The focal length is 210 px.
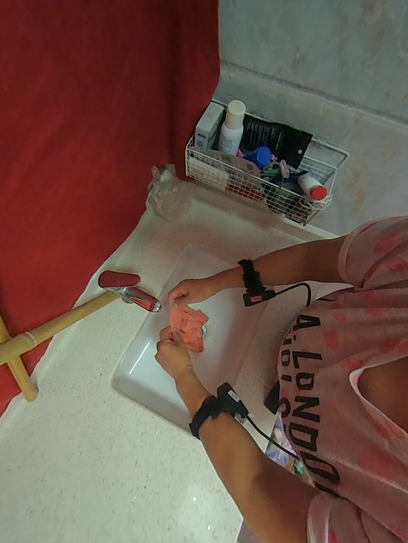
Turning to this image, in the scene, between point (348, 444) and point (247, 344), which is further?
point (247, 344)

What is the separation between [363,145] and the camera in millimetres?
392

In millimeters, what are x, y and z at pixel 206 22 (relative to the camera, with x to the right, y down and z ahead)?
(3, -346, 286)

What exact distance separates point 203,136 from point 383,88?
11.68 inches

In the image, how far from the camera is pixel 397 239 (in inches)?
9.35

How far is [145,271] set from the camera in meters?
0.63

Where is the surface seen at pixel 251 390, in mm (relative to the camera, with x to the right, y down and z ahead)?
(124, 311, 538)

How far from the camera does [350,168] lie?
1.432ft

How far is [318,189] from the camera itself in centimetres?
36.9

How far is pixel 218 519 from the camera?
460 mm

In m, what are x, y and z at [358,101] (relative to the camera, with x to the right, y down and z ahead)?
(0.257, -0.282, 0.342)

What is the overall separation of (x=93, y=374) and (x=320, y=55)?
79.3cm

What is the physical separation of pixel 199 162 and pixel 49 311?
467mm

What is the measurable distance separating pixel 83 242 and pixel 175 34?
1.368 ft

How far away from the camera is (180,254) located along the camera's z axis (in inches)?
25.66

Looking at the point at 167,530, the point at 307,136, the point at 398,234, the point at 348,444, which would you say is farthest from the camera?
the point at 167,530

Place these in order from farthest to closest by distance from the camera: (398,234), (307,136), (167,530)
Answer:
(167,530) > (307,136) > (398,234)

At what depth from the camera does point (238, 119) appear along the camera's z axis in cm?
38.7

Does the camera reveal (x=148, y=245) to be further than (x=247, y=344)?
Yes

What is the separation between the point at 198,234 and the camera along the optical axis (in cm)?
66.8

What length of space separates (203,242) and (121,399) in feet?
1.60

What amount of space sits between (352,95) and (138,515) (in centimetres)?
92.2

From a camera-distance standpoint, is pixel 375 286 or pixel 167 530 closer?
pixel 375 286
